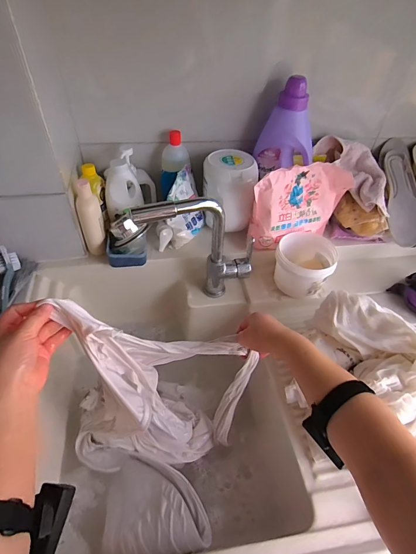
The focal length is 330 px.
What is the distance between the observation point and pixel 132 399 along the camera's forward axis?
0.51 m

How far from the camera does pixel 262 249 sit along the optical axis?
772mm

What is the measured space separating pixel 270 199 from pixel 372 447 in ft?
1.55

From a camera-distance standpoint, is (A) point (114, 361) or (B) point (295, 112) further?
(B) point (295, 112)

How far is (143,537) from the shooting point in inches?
21.28

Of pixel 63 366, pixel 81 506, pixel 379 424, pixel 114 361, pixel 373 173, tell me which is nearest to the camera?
pixel 379 424

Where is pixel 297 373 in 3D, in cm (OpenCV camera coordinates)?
(11.8, 12.7, 43.5)

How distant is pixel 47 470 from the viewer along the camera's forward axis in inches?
23.03

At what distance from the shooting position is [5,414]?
0.34 m

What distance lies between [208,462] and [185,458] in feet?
0.15

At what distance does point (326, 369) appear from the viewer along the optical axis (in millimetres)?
420

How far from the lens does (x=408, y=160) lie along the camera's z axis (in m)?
0.85

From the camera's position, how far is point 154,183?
0.81m

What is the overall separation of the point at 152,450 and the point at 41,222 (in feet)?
1.64

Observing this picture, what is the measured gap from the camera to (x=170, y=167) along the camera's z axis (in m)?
0.77

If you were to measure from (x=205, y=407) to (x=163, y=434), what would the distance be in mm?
105

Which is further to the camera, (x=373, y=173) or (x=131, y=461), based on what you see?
(x=373, y=173)

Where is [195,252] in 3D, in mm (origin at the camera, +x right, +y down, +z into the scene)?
(-28, -57, 772)

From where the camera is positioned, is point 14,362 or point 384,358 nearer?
point 14,362

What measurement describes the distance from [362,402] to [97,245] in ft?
1.88

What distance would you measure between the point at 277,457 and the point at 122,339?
37.7cm

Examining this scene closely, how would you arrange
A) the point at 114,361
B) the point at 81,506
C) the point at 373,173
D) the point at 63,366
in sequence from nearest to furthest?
the point at 114,361, the point at 81,506, the point at 63,366, the point at 373,173

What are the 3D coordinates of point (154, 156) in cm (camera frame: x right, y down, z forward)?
(-12.7, -28.6, 78.6)
